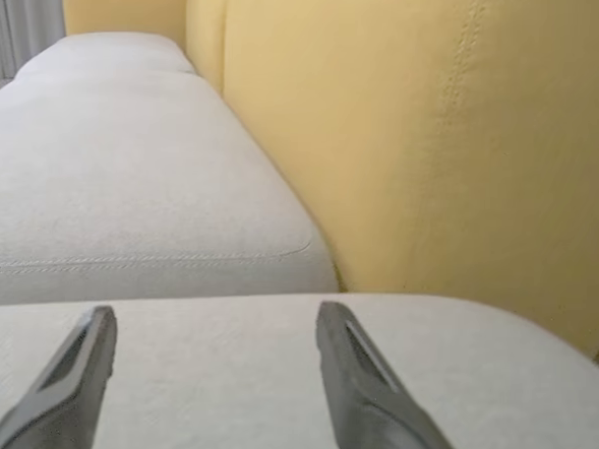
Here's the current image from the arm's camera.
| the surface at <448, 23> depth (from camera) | 462 millimetres |
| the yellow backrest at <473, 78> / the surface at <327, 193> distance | 236 millimetres |
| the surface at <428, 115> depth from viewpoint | 482 millimetres |
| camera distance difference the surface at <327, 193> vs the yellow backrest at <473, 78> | 194 millimetres |
